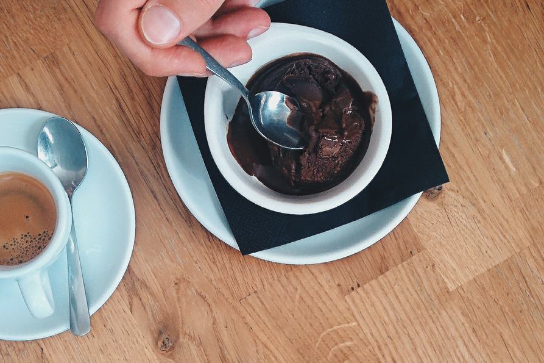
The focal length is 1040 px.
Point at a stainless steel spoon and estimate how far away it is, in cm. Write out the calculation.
Location: (70, 176)
Opposite edges: (57, 116), (81, 334)
Apparent size = sqrt((81 - 57)^2 + (334 - 116)^2) = 219 px
Real size ≈ 11.3 cm
Distance = focal length * real size / apparent size = 1040 * 11.3 / 219 = 53.7 cm
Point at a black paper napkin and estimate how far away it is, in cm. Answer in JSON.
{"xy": [409, 119], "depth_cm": 52.5}
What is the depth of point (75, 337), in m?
0.55
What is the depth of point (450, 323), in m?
0.55
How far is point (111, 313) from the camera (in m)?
0.55
